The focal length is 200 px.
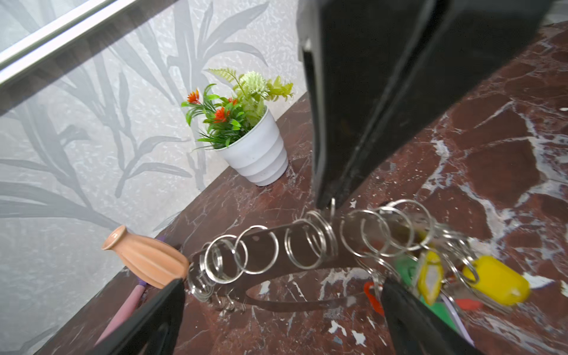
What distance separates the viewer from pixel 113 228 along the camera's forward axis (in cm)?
49.7

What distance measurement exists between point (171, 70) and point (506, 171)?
616mm

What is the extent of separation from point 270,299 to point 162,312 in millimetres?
194

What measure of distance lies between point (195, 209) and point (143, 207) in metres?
0.14

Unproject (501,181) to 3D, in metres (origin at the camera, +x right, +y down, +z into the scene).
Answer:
(0.223, 0.005, 0.203)

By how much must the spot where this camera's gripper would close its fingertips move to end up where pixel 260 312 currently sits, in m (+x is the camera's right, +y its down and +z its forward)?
(-0.027, 0.103, 0.148)

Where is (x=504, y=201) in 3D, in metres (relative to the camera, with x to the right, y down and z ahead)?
(0.213, 0.022, 0.191)

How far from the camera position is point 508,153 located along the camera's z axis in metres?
0.22

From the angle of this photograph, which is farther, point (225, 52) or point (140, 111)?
point (225, 52)

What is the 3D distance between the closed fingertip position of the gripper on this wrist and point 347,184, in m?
0.06

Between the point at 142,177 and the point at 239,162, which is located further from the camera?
the point at 142,177

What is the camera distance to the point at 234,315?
0.26m

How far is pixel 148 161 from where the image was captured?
1.645ft

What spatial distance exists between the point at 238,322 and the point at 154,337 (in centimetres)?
20.6

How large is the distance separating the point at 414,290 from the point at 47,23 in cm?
64.6

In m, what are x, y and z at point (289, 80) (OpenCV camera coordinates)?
(0.021, -0.289, 0.641)

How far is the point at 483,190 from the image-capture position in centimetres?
20.6

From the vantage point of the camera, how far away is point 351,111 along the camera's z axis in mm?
53

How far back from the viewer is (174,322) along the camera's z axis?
8.6 centimetres

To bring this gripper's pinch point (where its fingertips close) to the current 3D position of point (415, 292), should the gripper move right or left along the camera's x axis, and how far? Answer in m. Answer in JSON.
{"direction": "right", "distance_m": 0.068}

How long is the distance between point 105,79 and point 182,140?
0.19 metres

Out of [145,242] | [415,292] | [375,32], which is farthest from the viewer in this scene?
[145,242]

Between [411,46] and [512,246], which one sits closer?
[411,46]

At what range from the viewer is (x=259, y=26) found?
55.5 cm

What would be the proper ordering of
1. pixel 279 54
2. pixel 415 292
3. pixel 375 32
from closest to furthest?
pixel 375 32 < pixel 415 292 < pixel 279 54

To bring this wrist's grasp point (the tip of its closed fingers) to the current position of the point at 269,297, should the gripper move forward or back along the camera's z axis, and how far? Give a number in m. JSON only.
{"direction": "forward", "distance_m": 0.154}

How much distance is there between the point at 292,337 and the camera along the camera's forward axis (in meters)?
0.21
